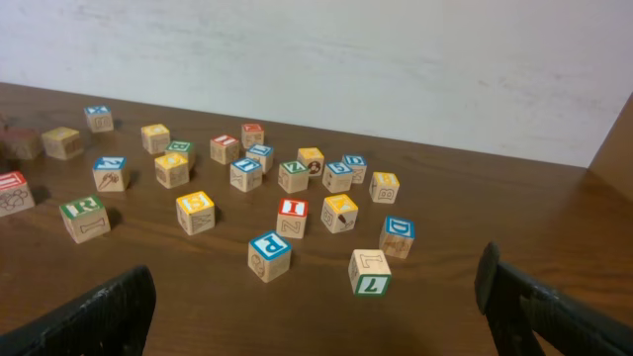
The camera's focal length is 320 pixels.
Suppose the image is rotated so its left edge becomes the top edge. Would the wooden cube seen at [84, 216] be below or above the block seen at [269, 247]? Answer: Above
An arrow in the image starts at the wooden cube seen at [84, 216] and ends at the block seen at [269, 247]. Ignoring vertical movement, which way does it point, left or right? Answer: Right
